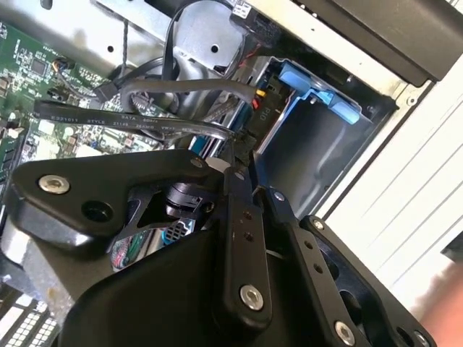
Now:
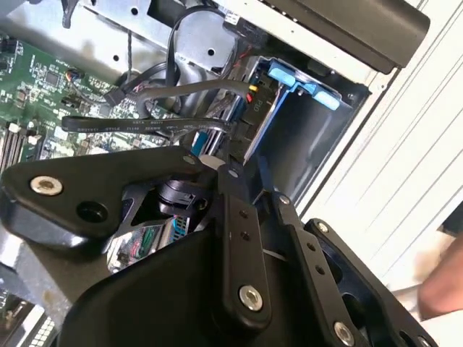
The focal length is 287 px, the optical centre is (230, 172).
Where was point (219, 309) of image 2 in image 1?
on the gripper
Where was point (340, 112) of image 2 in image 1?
[358, 126]
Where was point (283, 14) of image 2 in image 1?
[302, 7]
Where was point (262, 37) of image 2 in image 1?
[274, 35]
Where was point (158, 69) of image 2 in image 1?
[155, 63]
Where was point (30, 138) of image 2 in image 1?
[11, 131]
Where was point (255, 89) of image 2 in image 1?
[263, 94]
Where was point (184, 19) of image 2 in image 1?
[185, 9]
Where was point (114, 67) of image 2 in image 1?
[108, 59]
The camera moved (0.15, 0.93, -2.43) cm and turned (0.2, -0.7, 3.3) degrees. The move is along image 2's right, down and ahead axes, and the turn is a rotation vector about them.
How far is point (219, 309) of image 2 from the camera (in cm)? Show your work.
Same point in image 1: it moves with the camera, so can't triangulate
Depth ≈ 6.2 cm
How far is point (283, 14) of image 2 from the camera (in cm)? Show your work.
Same point in image 1: (302, 7)
Lens distortion: small
Without the rotation = (302, 7) rotated by (-0.2, 0.7, -3.3) degrees = (296, 4)
Shift in x = 296 − 283 = 13 px
Pixels from centre = 296 − 230 = 66 px
Depth = (focal length × move right − pixels from centre × move ahead) / shift = (287 × 0.15 − 66 × (-2.43)) / 13 = (43.05 − (-160.38)) / 13 = 203.43 / 13 = 15.6 cm
